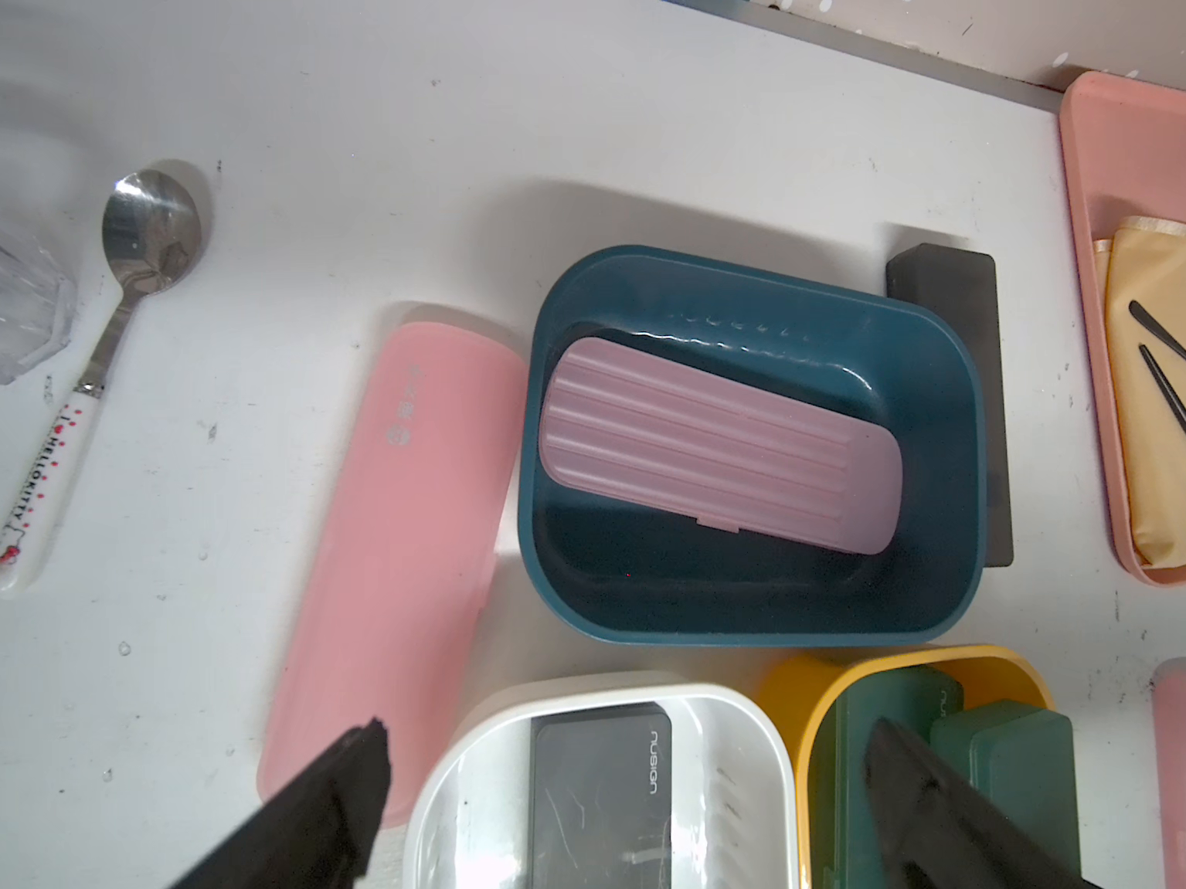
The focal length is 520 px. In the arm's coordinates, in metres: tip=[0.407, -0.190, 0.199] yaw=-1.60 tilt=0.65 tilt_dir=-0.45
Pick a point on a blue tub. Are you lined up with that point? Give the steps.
Blue tub: pixel (644, 577)
Going straight down, the gripper lands at: (521, 600)
Gap right in the picture ≈ 0.066 m
Gap up in the picture ≈ 0.010 m
Picture right, in the arm's axes = (cos(yaw), sin(yaw)) = (cos(-1.60), sin(-1.60)) = (-0.029, -1.000)
Picture up, in the arm's axes = (-sin(yaw), cos(yaw)) = (1.000, -0.029)
Move = gap right · picture right + gap up · picture up = 0.066 · (-0.029, -1.000) + 0.010 · (1.000, -0.029) = (0.008, -0.066) m
Goal = tip + move = (0.407, -0.190) + (0.008, -0.066) = (0.415, -0.256) m
Length of the move = √(0.008² + (-0.066)²) = 0.066 m
Lined up (within 0.02 m)? 0.066 ≥ 0.02, so no
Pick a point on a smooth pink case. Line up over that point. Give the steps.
Smooth pink case: pixel (402, 571)
Going straight down, the gripper lands at: (521, 600)
Gap right in the picture ≈ -0.057 m
Gap up in the picture ≈ 0.016 m
Picture right, in the arm's axes = (cos(yaw), sin(yaw)) = (cos(-1.60), sin(-1.60)) = (-0.029, -1.000)
Picture up, in the arm's axes = (-sin(yaw), cos(yaw)) = (1.000, -0.029)
Move = gap right · picture right + gap up · picture up = -0.057 · (-0.029, -1.000) + 0.016 · (1.000, -0.029) = (0.018, 0.057) m
Goal = tip + move = (0.407, -0.190) + (0.018, 0.057) = (0.425, -0.133) m
Length of the move = √(0.018² + 0.057²) = 0.060 m
Lined up to begin with (within 0.02 m)? 0.060 ≥ 0.02, so no
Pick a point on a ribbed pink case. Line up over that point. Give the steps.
Ribbed pink case: pixel (654, 432)
Going straight down, the gripper lands at: (521, 600)
Gap right in the picture ≈ 0.064 m
Gap up in the picture ≈ 0.081 m
Picture right, in the arm's axes = (cos(yaw), sin(yaw)) = (cos(-1.60), sin(-1.60)) = (-0.029, -1.000)
Picture up, in the arm's axes = (-sin(yaw), cos(yaw)) = (1.000, -0.029)
Move = gap right · picture right + gap up · picture up = 0.064 · (-0.029, -1.000) + 0.081 · (1.000, -0.029) = (0.079, -0.066) m
Goal = tip + move = (0.407, -0.190) + (0.079, -0.066) = (0.486, -0.256) m
Length of the move = √(0.079² + (-0.066)²) = 0.103 m
Lined up to begin with (within 0.02 m)? 0.103 ≥ 0.02, so no
